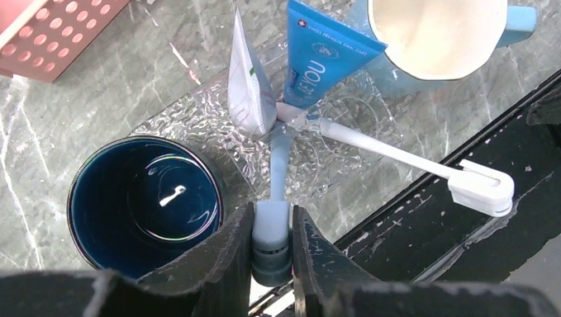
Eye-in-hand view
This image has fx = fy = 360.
(1) Taking pixel 239,99 as the closer one, how much farther is pixel 111,243? [mm] Leave out the unit.
Solution: 52
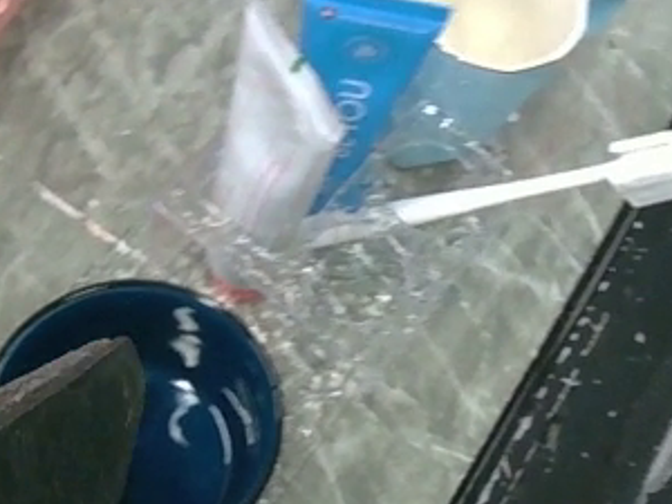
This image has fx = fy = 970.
(2) Taking pixel 310,260 as the closer one, how much farther is pixel 299,440? [mm] Leave out the unit.
Solution: 56
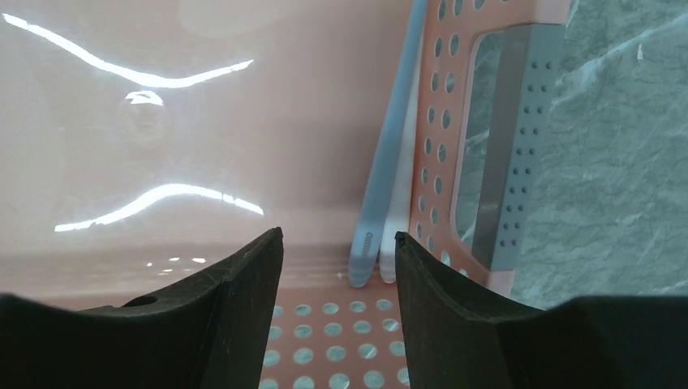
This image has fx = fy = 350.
(3) Taking pixel 432,191 as the closer one, how much farther is pixel 660,200? [mm] Leave out the unit.
Solution: 58
